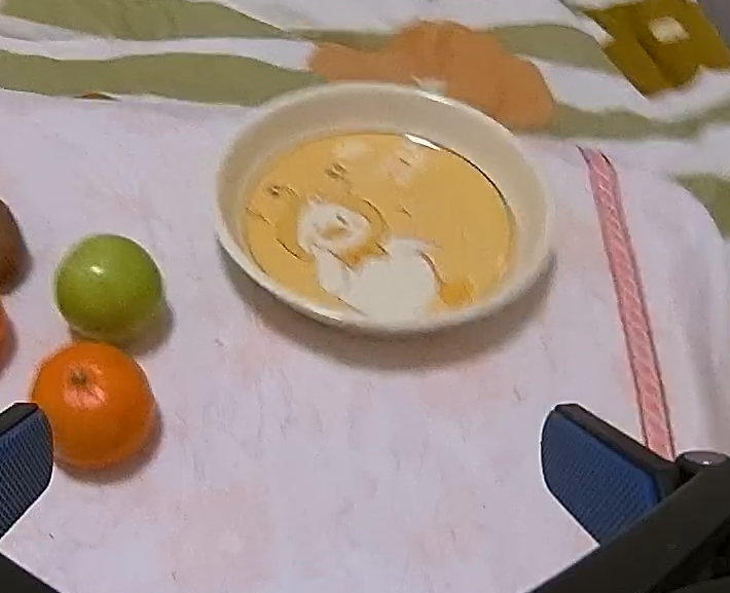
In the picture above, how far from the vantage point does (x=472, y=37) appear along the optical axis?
911 mm

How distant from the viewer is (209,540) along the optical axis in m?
0.328

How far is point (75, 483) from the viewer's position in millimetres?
337

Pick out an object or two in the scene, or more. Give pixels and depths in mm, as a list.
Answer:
- orange [93, 404]: 325 mm
- empty cream bowl [527, 214]: 453 mm

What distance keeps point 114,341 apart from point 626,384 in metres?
0.277

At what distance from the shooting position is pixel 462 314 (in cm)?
38.1

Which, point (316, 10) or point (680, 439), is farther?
point (316, 10)

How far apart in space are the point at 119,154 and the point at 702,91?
2.292ft

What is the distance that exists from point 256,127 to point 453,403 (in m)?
0.208

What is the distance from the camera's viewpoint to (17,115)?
504 millimetres

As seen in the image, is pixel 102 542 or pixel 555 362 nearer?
pixel 102 542

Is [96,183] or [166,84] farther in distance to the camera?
[166,84]

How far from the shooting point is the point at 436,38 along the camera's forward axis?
35.86 inches

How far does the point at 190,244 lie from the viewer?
0.440m

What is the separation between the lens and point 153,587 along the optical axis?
1.017ft

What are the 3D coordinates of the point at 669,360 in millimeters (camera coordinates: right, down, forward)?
(175, 39, 416)

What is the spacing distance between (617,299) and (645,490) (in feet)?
1.172

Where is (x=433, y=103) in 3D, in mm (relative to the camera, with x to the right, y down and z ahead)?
(46, -127, 496)
